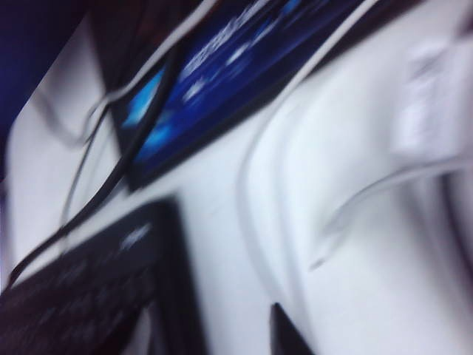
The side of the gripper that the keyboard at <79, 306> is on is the left.
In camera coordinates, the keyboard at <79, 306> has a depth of 0.271 m.
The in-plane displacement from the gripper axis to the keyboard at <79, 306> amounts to 0.123 m to the left and 0.149 m down.
